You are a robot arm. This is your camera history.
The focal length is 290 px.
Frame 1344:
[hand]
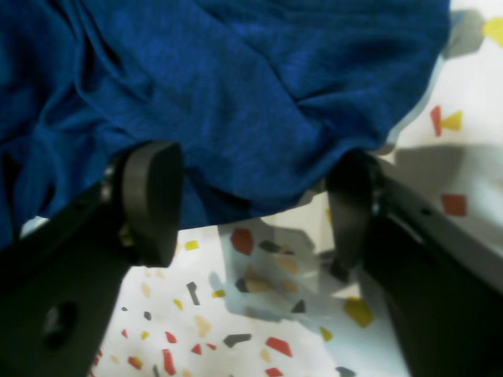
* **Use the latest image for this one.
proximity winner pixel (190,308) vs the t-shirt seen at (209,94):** The t-shirt seen at (209,94).
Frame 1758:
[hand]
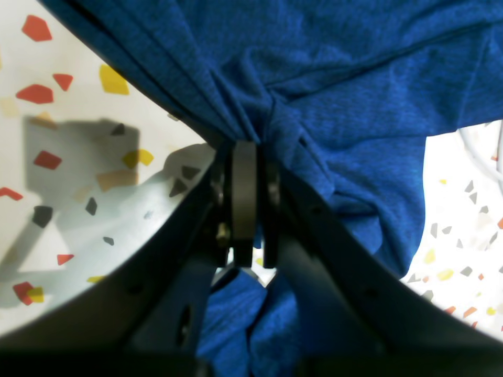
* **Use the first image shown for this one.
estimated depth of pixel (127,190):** 7.6 centimetres.
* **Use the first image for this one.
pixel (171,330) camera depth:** 16.8 centimetres.
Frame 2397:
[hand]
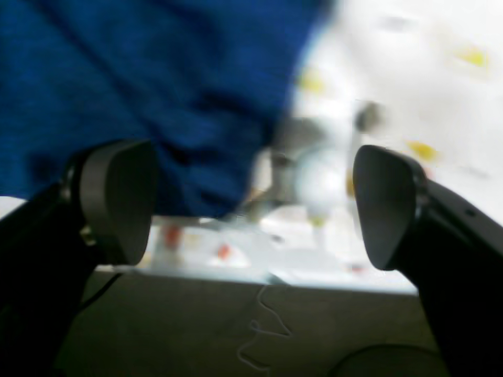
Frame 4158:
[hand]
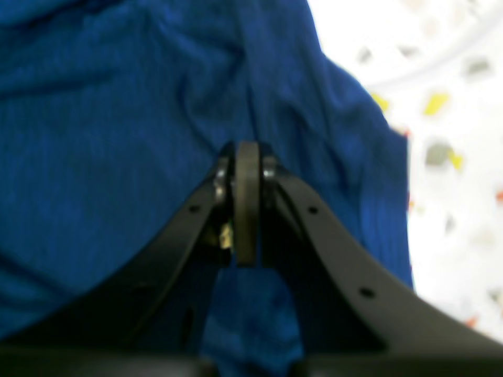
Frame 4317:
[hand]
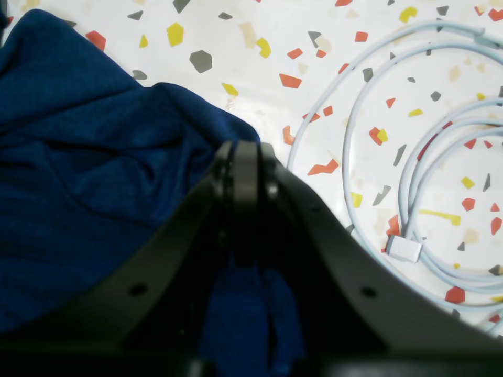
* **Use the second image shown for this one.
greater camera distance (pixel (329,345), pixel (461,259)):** Pixel (461,259).
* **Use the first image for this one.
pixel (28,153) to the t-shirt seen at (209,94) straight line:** 12.7 centimetres.
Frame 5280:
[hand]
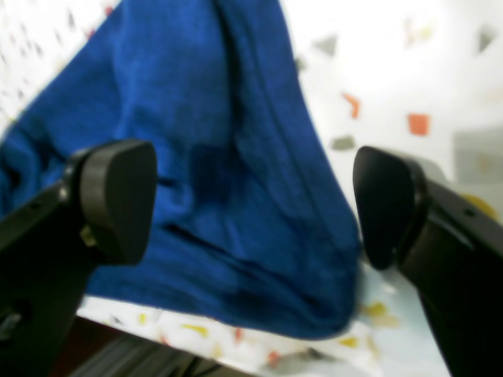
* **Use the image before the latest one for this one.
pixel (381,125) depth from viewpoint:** 18.9 centimetres.
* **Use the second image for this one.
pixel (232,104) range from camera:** 11.7 centimetres.
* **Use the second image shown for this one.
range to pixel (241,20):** 12.3 centimetres.
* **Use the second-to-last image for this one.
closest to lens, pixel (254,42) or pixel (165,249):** Pixel (165,249).
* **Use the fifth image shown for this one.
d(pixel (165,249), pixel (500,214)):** 23.0 centimetres.
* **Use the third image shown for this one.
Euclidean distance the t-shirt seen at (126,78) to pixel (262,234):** 8.6 centimetres.
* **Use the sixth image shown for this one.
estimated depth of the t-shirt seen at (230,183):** 14.6 centimetres.
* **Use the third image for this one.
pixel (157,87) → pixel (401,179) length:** 9.1 centimetres.
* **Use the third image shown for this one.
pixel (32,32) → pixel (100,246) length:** 8.9 centimetres.
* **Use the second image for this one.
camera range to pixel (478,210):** 20.1 centimetres.
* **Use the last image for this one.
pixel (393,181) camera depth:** 7.3 centimetres.
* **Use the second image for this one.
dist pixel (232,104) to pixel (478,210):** 19.4 centimetres.
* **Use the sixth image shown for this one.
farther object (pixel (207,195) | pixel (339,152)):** Pixel (207,195).
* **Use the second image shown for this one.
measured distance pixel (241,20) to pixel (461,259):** 22.2 centimetres.
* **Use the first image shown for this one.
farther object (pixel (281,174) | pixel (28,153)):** Pixel (28,153).
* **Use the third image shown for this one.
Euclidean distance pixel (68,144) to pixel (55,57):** 3.1 centimetres.
